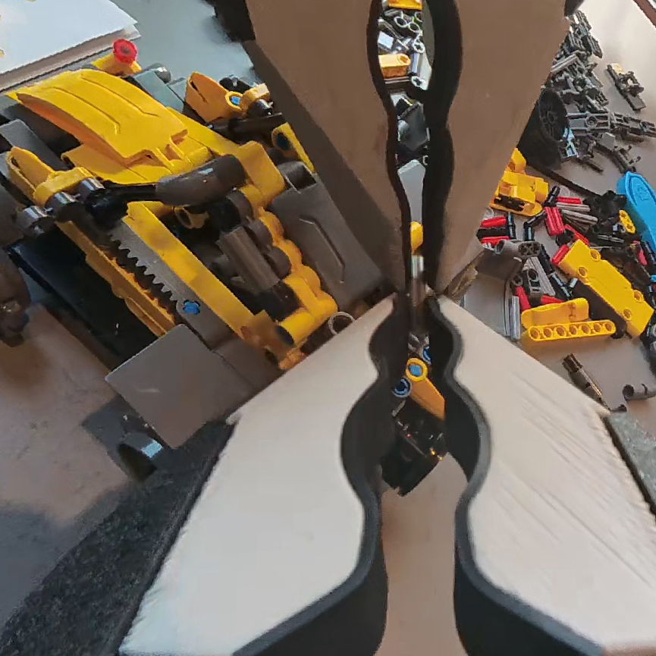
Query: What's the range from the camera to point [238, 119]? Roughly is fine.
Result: 21 centimetres
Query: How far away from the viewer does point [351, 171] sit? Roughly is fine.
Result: 13 centimetres
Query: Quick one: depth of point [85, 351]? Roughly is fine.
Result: 22 centimetres
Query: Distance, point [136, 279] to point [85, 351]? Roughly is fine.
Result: 5 centimetres
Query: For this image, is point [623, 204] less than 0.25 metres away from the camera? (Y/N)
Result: N
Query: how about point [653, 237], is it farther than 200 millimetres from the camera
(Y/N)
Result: Y
